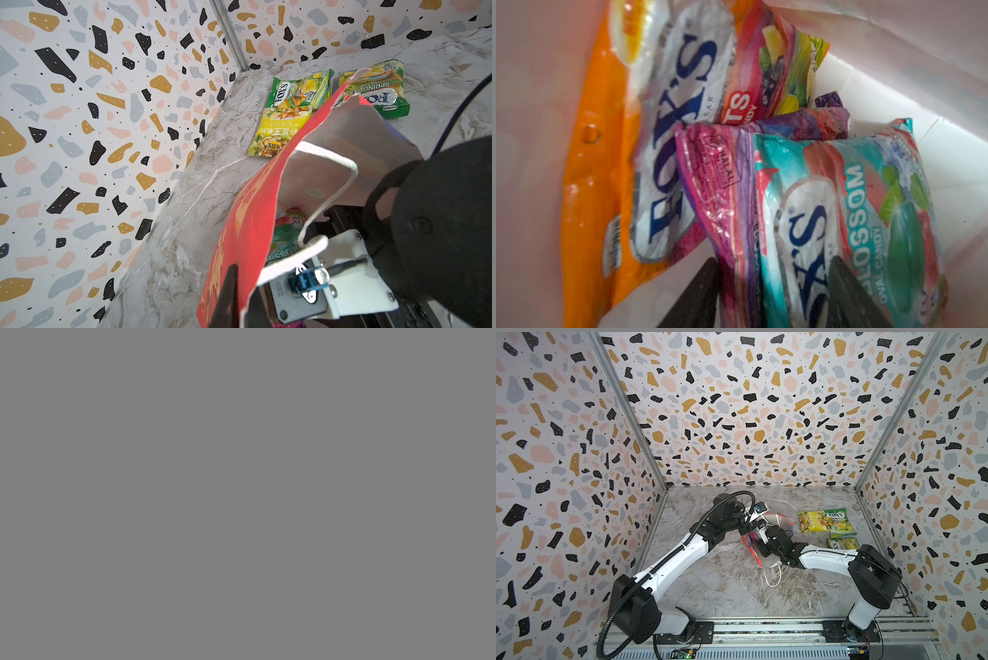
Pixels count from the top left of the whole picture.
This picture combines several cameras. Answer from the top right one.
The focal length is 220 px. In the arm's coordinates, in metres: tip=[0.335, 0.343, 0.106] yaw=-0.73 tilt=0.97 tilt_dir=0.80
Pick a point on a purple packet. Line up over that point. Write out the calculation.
Purple packet: at (717, 180)
Where the gripper would land: (771, 268)
Offset right in the picture ≈ -0.022 m
Offset up in the picture ≈ 0.027 m
Picture right, in the arm's axes = (cos(yaw), sin(yaw)) = (cos(-0.73), sin(-0.73)) = (0.745, -0.667)
Picture up, in the arm's axes = (-sin(yaw), cos(yaw)) = (0.667, 0.745)
Move = offset right × picture right + offset up × picture up = -0.022 × (0.745, -0.667) + 0.027 × (0.667, 0.745) = (0.002, 0.035) m
Target = tip + move = (0.335, 0.343) + (0.002, 0.035) = (0.337, 0.378) m
Distance to move = √(0.002² + 0.035²) = 0.035 m
Lined up to begin with (within 0.02 m)? 0.035 ≥ 0.02, so no
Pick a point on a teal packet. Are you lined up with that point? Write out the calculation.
Teal packet: at (872, 214)
Where the gripper would land: (771, 268)
Offset right in the picture ≈ 0.047 m
Offset up in the picture ≈ 0.021 m
Picture right, in the arm's axes = (cos(yaw), sin(yaw)) = (cos(-0.73), sin(-0.73)) = (0.745, -0.667)
Picture up, in the arm's axes = (-sin(yaw), cos(yaw)) = (0.667, 0.745)
Move = offset right × picture right + offset up × picture up = 0.047 × (0.745, -0.667) + 0.021 × (0.667, 0.745) = (0.049, -0.016) m
Target = tip + move = (0.335, 0.343) + (0.049, -0.016) = (0.384, 0.327) m
Distance to move = √(0.049² + (-0.016)²) = 0.052 m
Lined up (within 0.02 m)? 0.052 ≥ 0.02, so no
